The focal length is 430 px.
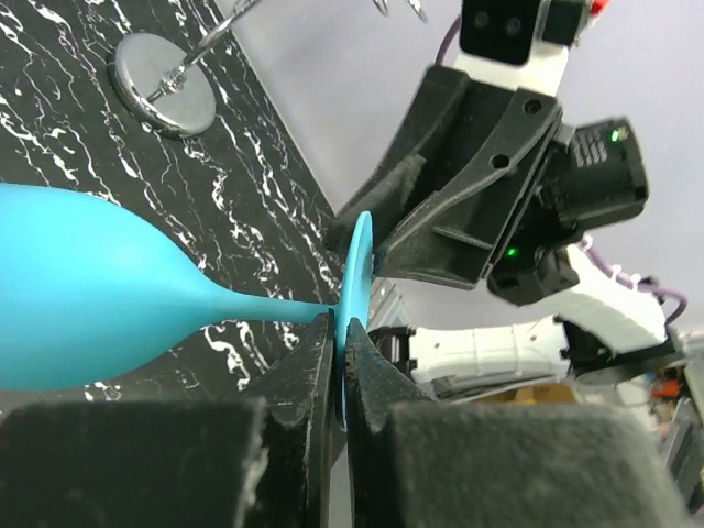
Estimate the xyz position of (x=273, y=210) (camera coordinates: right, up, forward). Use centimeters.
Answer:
(-11.2, 8.9, 68.5)

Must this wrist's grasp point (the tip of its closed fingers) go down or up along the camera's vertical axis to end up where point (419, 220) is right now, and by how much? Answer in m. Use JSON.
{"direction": "up", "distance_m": 0.038}

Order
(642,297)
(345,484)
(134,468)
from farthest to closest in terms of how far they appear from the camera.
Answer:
(345,484) > (642,297) > (134,468)

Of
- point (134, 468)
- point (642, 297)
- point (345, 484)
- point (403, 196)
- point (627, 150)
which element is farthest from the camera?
point (345, 484)

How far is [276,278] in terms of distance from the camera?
64.3 cm

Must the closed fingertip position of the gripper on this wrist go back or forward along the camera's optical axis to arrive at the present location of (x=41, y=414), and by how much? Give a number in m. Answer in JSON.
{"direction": "back", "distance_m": 0.116}

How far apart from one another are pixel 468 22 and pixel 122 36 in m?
0.510

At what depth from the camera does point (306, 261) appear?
2.331 ft

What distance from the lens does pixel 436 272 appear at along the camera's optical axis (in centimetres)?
20.8

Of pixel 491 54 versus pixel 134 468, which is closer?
pixel 134 468

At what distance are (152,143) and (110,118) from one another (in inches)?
2.10

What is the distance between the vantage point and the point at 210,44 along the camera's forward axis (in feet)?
1.655

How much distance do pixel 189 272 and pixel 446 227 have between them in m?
0.112

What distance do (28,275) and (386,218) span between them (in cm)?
13.6

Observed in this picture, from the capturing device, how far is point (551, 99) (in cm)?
19.9

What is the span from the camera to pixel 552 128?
208 mm

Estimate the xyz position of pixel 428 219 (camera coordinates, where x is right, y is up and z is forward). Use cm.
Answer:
(3.5, 2.0, 17.8)

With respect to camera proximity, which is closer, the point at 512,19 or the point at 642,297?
the point at 512,19

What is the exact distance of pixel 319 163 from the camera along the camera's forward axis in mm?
823

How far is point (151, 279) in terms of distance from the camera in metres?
0.143

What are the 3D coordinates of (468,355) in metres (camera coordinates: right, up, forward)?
(0.158, -0.113, 0.550)

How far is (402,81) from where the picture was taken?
2.340 feet

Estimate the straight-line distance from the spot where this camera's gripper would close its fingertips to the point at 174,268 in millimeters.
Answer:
60

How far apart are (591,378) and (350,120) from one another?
1.827 ft

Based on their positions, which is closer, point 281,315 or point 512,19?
point 281,315

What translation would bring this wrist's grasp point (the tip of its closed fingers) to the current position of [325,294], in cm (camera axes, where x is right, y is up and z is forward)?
(-3.0, -2.7, 57.6)

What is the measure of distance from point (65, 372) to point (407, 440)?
0.150 meters
